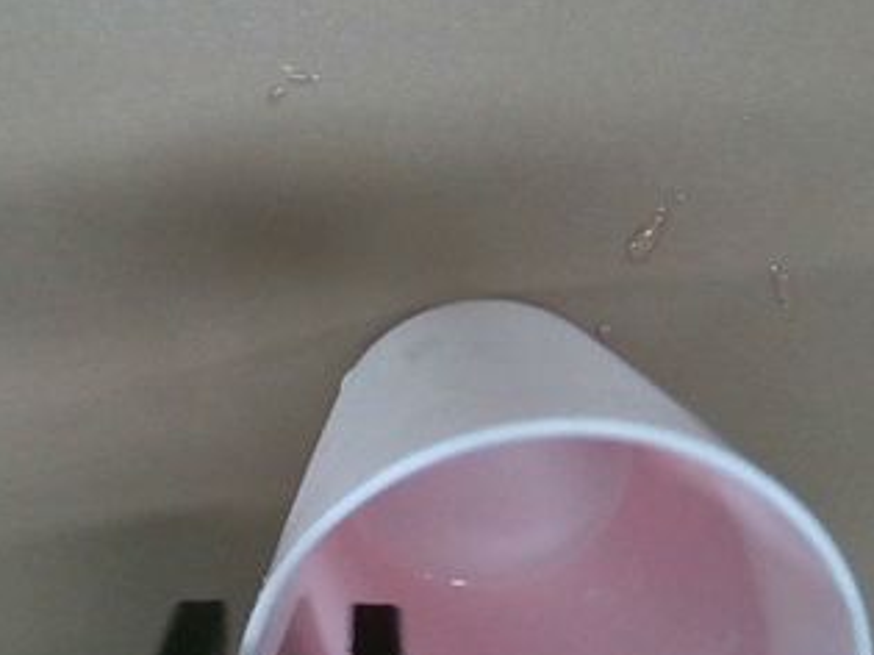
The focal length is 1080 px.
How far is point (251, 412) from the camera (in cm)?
20.2
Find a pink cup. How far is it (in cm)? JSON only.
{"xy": [606, 584], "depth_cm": 19.4}
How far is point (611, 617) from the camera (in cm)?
18.8
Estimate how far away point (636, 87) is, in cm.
18.9
